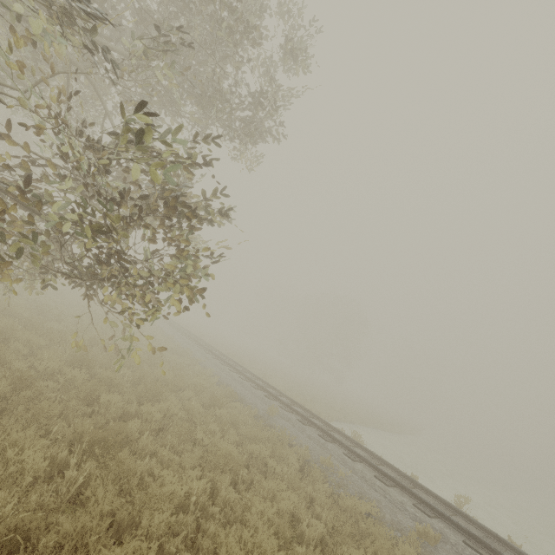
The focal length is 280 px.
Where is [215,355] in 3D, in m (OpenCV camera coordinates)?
(-4.23, 5.30, 18.94)

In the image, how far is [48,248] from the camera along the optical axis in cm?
420

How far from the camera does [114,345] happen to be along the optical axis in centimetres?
487

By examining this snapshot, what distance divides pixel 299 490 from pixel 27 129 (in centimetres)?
818

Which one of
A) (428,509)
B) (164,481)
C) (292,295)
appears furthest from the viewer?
(292,295)

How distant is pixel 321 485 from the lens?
705 cm

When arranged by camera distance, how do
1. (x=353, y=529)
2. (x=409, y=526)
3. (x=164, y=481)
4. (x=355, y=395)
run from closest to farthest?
(x=164, y=481)
(x=353, y=529)
(x=409, y=526)
(x=355, y=395)

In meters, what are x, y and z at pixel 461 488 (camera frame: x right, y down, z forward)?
(12.27, 14.07, 18.48)

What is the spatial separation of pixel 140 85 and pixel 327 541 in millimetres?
9409

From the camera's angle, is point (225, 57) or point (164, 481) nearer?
point (164, 481)

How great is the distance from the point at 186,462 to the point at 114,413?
216 cm

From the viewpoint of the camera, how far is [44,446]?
408 cm

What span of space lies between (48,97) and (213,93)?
5.65 metres

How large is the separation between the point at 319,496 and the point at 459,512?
5233mm

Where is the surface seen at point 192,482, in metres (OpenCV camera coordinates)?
(-1.50, 3.59, 4.86)

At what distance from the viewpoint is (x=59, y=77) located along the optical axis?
24.0ft

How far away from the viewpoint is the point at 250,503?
16.4 feet

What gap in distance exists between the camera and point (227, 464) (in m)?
5.80

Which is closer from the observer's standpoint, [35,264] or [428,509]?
[35,264]

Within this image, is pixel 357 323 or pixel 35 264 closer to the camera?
pixel 35 264

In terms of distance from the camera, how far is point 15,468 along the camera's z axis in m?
3.43
